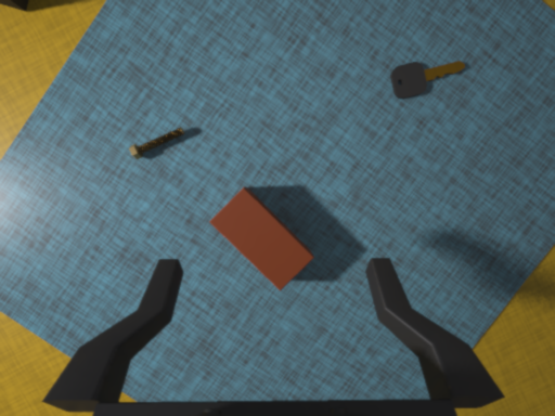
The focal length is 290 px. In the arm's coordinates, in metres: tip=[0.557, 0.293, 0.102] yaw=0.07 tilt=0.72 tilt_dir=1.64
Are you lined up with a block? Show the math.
Block: at (262, 238)
Spot straight below the gripper: (274, 241)
Offset right in the image: about -0.008 m
Offset up in the image: about 0.003 m
Image right, in the arm's axes = (cos(yaw), sin(yaw)) = (cos(0.07), sin(0.07)) = (0.998, 0.070)
Image up, in the arm's axes = (-sin(yaw), cos(yaw)) = (-0.070, 0.998)
Move = offset right * image right + offset up * image up = -0.008 * (0.998, 0.070) + 0.003 * (-0.070, 0.998) = (-0.008, 0.002) m
Target = tip + move = (0.557, 0.293) + (-0.008, 0.002) = (0.549, 0.295) m
Length of the move = sqrt((-0.008)^2 + 0.002^2) = 0.008 m
Lined up (within 0.02 m)? 0.008 < 0.02, so yes
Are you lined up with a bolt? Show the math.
Bolt: at (154, 143)
Spot straight below the gripper: (274, 241)
Offset right in the image: about -0.084 m
Offset up in the image: about 0.068 m
Image right, in the arm's axes = (cos(yaw), sin(yaw)) = (cos(0.07), sin(0.07)) = (0.998, 0.070)
Image up, in the arm's axes = (-sin(yaw), cos(yaw)) = (-0.070, 0.998)
Move = offset right * image right + offset up * image up = -0.084 * (0.998, 0.070) + 0.068 * (-0.070, 0.998) = (-0.089, 0.062) m
Target = tip + move = (0.557, 0.293) + (-0.089, 0.062) = (0.468, 0.355) m
Length of the move = sqrt((-0.089)^2 + 0.062^2) = 0.108 m
Lined up (within 0.02 m)? 0.108 >= 0.02, so no
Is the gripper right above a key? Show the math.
Key: at (418, 77)
Spot straight below the gripper: (274, 241)
Offset right in the image: about 0.105 m
Offset up in the image: about 0.115 m
Image right, in the arm's axes = (cos(yaw), sin(yaw)) = (cos(0.07), sin(0.07)) = (0.998, 0.070)
Image up, in the arm's axes = (-sin(yaw), cos(yaw)) = (-0.070, 0.998)
Move = offset right * image right + offset up * image up = 0.105 * (0.998, 0.070) + 0.115 * (-0.070, 0.998) = (0.097, 0.122) m
Target = tip + move = (0.557, 0.293) + (0.097, 0.122) = (0.654, 0.415) m
Length of the move = sqrt(0.097^2 + 0.122^2) = 0.156 m
Lined up (within 0.02 m)? 0.156 >= 0.02, so no
